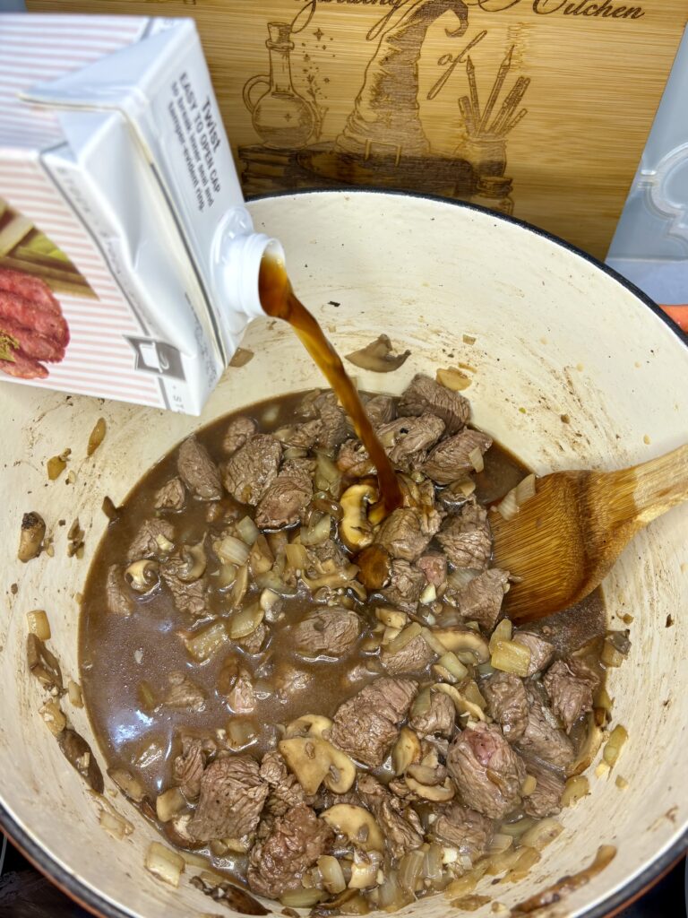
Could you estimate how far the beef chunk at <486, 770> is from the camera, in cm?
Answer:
47.7 cm
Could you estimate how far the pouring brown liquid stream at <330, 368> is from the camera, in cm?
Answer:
46.6 cm
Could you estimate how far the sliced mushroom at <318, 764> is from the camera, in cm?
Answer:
48.8 cm
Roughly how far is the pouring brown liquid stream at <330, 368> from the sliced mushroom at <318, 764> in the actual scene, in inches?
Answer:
6.6 in
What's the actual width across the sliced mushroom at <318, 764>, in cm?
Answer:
2.3 cm
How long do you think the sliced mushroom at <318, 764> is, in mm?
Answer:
35 mm
